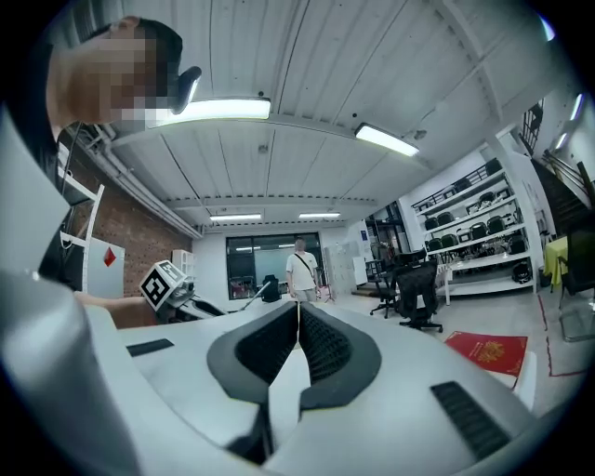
Question: How far does the spot at pixel (336, 218) lie from the point of view of this shot, in feet?
Answer: 16.7 feet

Question: How far does the spot at pixel (333, 165) lie from the point of view of this shot, in feet?
Answer: 8.0 feet

Question: How far does the spot at pixel (310, 155) lie from the point of view of this shot, in feet?
Answer: 7.1 feet

Question: How far does the spot at pixel (410, 123) lie from the point of view of this shot, in feet?
Answer: 4.8 feet

